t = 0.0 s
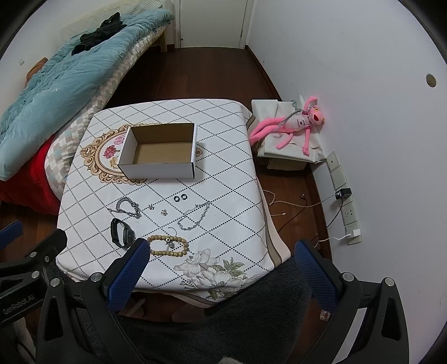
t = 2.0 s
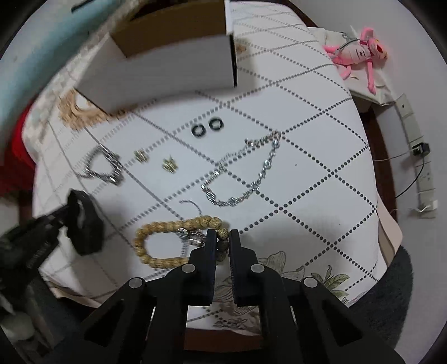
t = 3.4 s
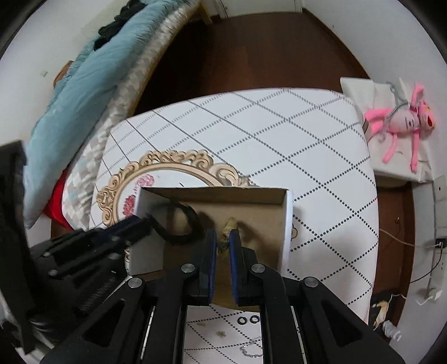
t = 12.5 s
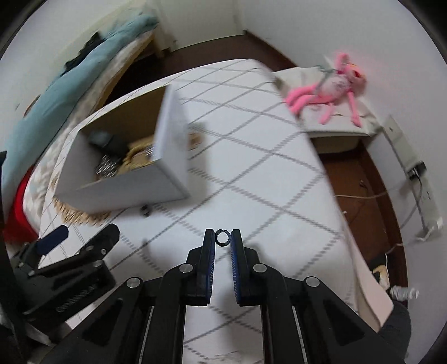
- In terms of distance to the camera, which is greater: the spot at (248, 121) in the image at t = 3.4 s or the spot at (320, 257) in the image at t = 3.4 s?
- The spot at (248, 121) in the image at t = 3.4 s.
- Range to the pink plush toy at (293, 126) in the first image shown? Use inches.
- Around 31.5 inches.
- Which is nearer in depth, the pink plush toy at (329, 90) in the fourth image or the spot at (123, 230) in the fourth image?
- The spot at (123, 230) in the fourth image.
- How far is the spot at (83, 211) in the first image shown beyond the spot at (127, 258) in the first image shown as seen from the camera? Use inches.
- Around 10.4 inches.
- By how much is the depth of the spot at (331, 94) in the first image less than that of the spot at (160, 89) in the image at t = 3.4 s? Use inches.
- 16.6 inches.
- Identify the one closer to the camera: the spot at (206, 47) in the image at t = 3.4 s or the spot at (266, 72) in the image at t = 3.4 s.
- The spot at (266, 72) in the image at t = 3.4 s.
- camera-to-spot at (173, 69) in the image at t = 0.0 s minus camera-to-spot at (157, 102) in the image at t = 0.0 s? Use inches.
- Around 32.9 inches.
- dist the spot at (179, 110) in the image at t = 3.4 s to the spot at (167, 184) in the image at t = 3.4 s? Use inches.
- Around 6.0 inches.
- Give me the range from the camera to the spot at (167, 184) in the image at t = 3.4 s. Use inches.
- Around 10.7 inches.
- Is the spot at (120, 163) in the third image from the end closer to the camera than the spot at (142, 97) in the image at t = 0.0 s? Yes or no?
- Yes.
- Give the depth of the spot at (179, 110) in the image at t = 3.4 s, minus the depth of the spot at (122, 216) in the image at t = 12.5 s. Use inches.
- 4.7 inches.
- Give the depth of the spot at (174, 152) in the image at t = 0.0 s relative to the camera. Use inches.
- Around 17.0 inches.
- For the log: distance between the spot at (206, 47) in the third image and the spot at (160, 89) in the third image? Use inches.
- Around 21.1 inches.
